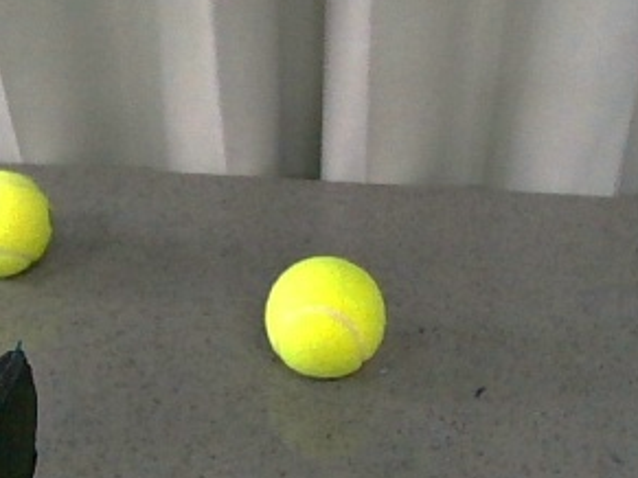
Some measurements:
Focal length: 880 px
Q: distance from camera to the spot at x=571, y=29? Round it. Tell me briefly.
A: Roughly 62 centimetres from the viewpoint.
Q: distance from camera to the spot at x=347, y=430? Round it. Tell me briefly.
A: Roughly 47 centimetres from the viewpoint.
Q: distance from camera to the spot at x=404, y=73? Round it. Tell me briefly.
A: Roughly 64 centimetres from the viewpoint.
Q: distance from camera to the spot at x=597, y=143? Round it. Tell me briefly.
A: Roughly 66 centimetres from the viewpoint.
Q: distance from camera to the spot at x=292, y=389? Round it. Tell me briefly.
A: Roughly 50 centimetres from the viewpoint.
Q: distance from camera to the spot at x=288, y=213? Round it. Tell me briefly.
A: Roughly 65 centimetres from the viewpoint.
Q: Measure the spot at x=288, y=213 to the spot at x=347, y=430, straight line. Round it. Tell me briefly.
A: 22 centimetres
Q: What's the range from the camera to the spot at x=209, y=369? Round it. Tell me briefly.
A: Approximately 51 centimetres.
